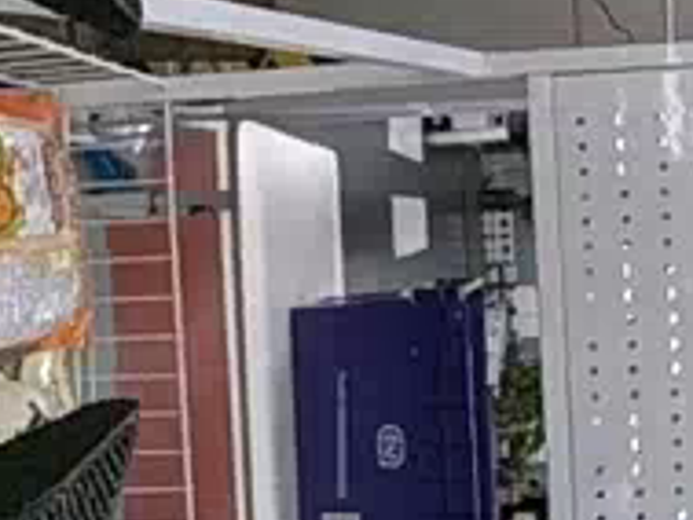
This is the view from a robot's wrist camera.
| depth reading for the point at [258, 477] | 132 cm |
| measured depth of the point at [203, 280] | 183 cm |
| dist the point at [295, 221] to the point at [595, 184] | 107 cm |
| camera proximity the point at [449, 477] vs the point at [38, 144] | the point at [38, 144] |
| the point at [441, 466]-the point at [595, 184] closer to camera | the point at [595, 184] |
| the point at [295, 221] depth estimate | 153 cm |
